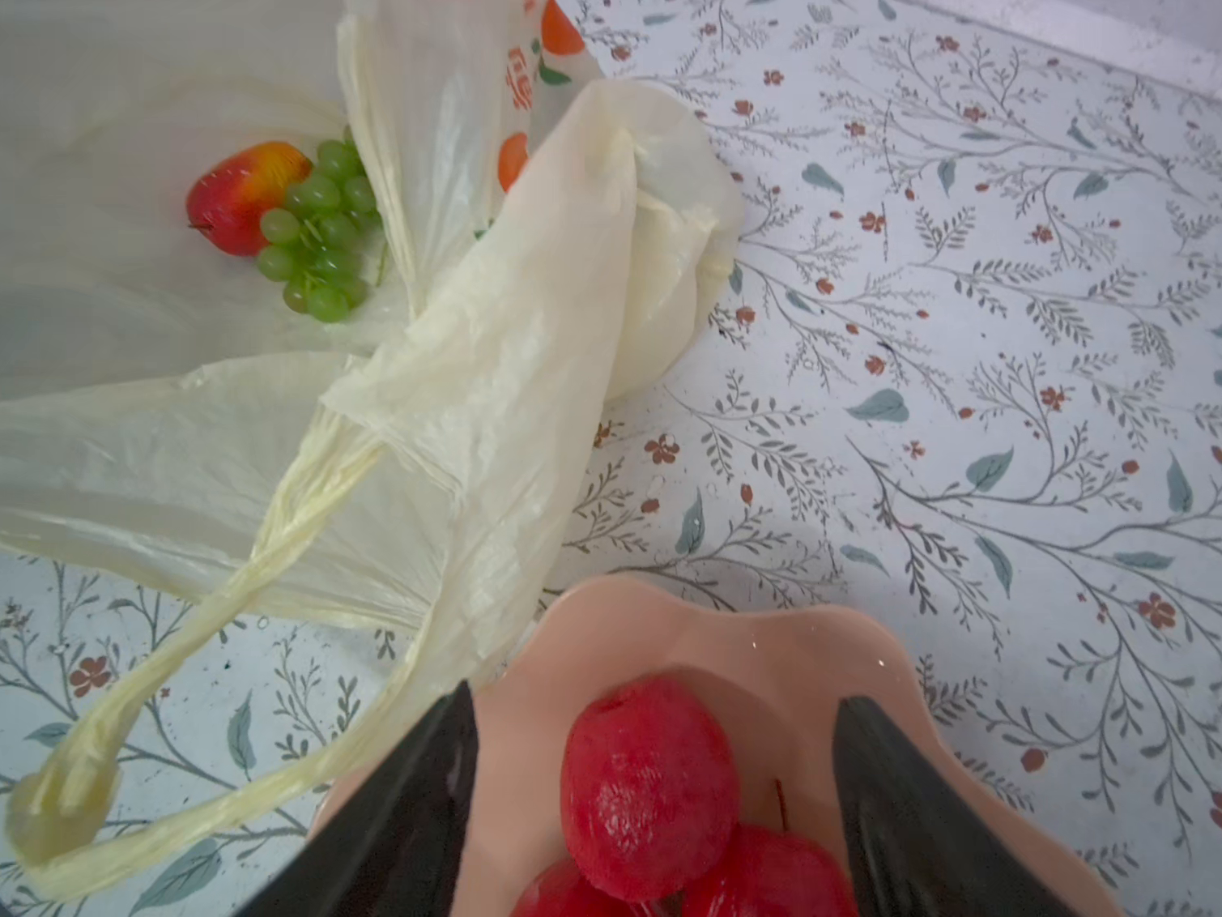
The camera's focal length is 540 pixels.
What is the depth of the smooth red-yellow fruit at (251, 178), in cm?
30.2
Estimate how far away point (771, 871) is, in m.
0.166
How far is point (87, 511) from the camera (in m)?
0.202
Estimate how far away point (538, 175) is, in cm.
18.9
